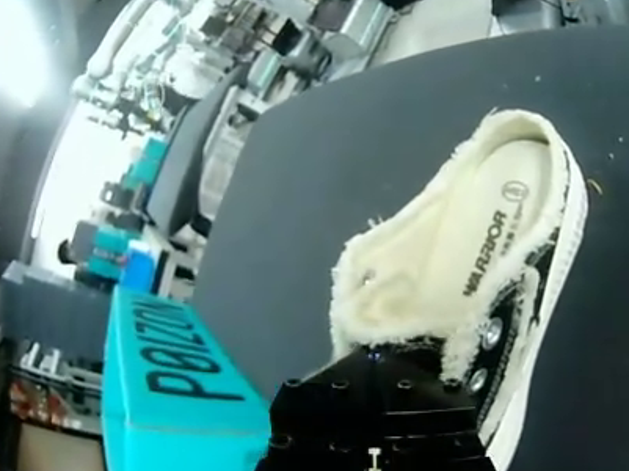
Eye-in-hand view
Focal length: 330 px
Input: point 182,333 further from lens than point 242,110
Reply YES or NO.
Output: NO
Input: Point 206,110: less than 0.8 m from camera? Reply YES or NO.
Output: NO
Input: closer one? point 253,52 / point 113,410
Output: point 113,410
Input: what is the distance from camera to point 110,217 minus the distance to point 380,5
I need it in m. Digits only.
Output: 1.98
